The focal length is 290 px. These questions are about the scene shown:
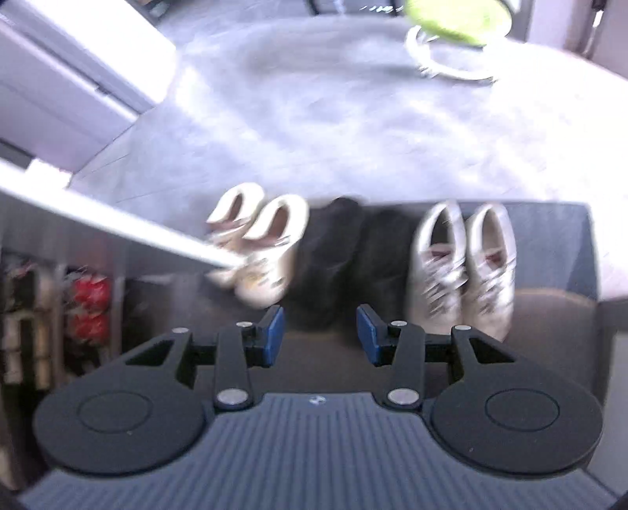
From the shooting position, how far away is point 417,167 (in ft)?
2.131

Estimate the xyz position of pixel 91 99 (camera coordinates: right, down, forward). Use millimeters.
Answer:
(-1150, -744, 994)

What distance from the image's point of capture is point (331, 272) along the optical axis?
0.612 m

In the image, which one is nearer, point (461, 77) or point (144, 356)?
point (144, 356)

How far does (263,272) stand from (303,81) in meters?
0.652

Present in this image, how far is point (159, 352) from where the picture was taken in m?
0.077

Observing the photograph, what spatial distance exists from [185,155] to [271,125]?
350mm

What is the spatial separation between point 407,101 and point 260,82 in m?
0.536

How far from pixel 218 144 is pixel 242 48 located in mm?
557

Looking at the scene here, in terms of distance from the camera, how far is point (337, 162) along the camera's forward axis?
2.380 ft

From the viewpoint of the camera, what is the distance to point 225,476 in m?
0.035

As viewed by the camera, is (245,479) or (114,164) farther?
(114,164)

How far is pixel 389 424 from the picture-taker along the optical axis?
0.049 metres

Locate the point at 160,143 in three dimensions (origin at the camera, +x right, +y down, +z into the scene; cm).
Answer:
(-65.6, -42.8, 102.6)

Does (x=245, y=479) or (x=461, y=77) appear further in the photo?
(x=461, y=77)

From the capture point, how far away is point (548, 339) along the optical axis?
42.7 centimetres

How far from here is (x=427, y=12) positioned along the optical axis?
1.824 feet

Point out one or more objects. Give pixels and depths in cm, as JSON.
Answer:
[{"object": "black slides", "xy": [337, 251], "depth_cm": 62.2}, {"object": "clogs", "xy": [258, 251], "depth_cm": 63.5}]
